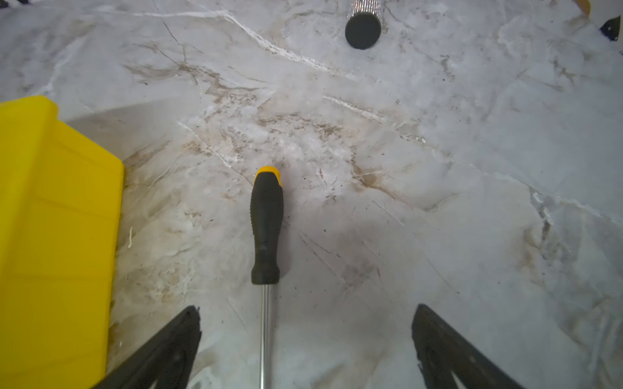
How far into the scene is the point at (65, 106), counting from the camera? No need to be exact.
Roughly 26cm.

How far off is the point at (318, 340) from whoever took this picture? No need to be exact.
It's 15cm away.

what's the real distance the point at (331, 369) to the point at (166, 130)
No need to be exact.
Around 25cm.

Please estimate how far the point at (241, 332) lies from the point at (318, 340). No need to be exact.
The distance is about 6cm.

Which one is more distant from the lens: the point at (156, 96) or the point at (190, 349)?
It's the point at (156, 96).

Tell which is farther away: the point at (166, 130) or the point at (331, 369).
I'd go with the point at (166, 130).

